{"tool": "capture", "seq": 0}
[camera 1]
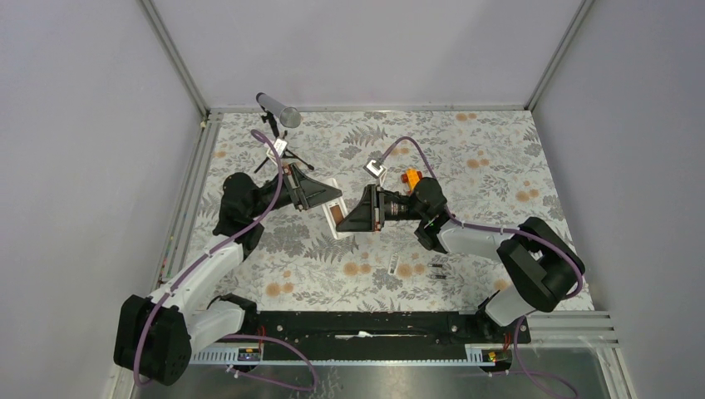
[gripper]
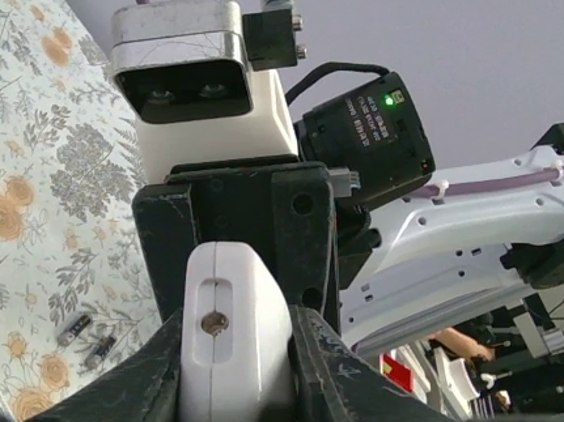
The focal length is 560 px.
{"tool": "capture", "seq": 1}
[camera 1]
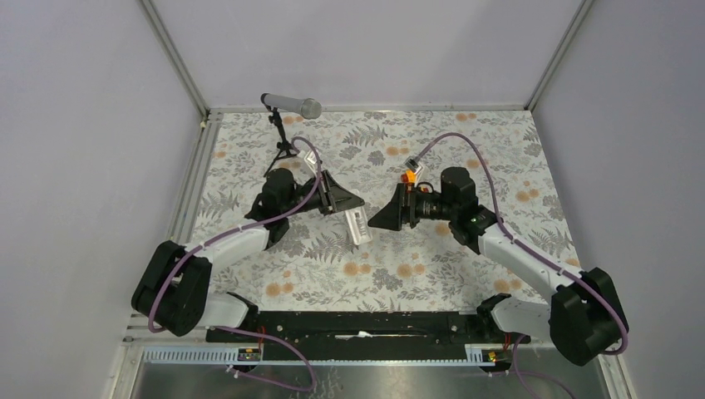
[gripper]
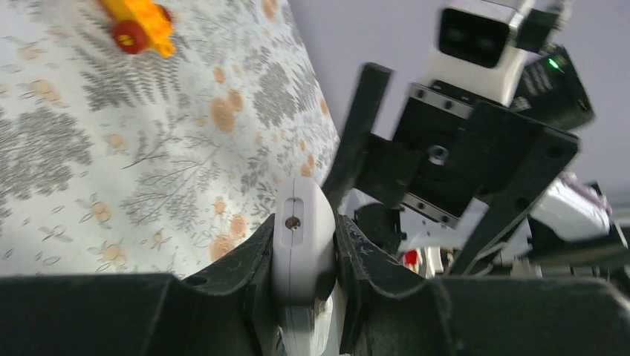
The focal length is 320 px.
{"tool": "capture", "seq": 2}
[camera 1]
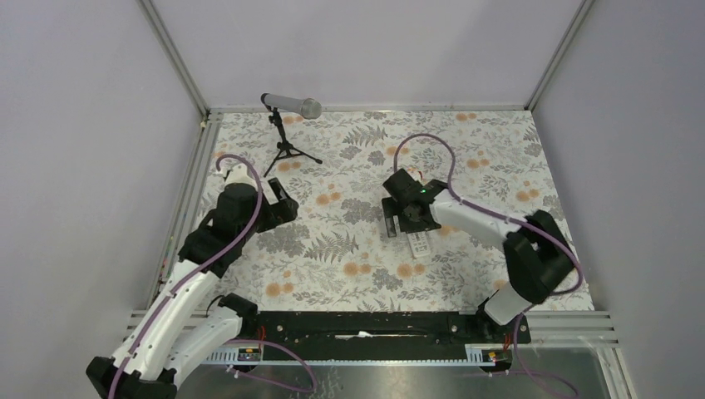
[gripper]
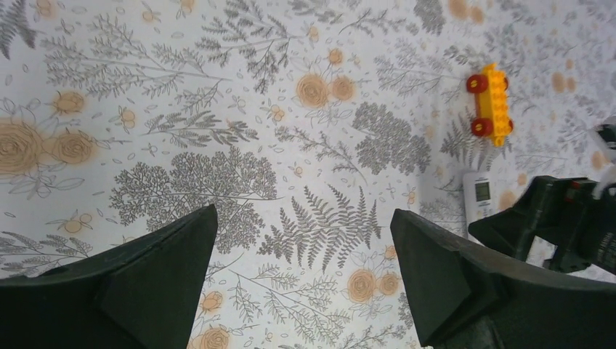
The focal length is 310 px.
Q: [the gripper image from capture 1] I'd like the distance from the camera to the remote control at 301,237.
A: I'd say 10 cm.
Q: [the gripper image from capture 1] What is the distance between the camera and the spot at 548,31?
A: That's 16 cm.
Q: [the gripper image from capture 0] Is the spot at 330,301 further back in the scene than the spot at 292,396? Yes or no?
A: yes
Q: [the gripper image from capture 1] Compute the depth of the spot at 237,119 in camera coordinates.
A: 43 cm from the camera.
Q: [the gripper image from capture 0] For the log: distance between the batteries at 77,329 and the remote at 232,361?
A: It comes to 43 cm.
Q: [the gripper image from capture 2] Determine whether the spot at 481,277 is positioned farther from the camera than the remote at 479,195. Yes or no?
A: no
